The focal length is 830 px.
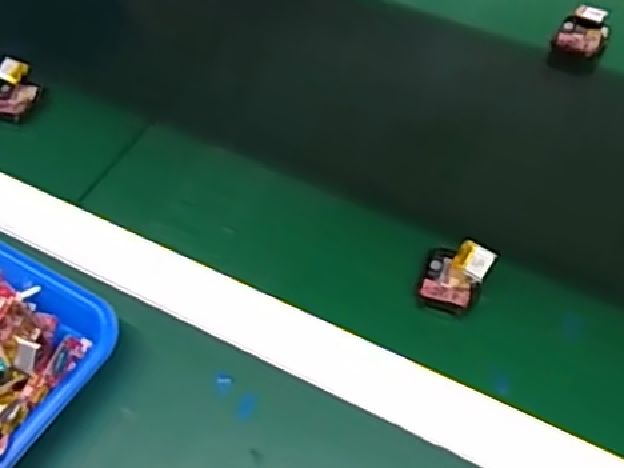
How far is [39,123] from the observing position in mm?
642

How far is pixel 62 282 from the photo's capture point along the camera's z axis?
0.541 m

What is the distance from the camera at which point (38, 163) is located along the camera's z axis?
60.8cm

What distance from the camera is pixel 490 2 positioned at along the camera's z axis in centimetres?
68.8

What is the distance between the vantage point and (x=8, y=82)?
25.91 inches

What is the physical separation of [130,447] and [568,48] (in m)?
0.436

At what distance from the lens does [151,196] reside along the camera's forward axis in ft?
1.968

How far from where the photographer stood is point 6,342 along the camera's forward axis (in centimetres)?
49.3

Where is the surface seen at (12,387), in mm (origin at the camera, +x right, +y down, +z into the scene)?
(-175, 91, 484)

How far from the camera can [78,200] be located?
59.5cm

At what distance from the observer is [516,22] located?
669 mm

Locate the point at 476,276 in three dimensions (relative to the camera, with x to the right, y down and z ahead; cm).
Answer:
(10.3, 2.8, 51.8)

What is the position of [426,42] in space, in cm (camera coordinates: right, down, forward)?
(9.0, -14.9, 67.1)
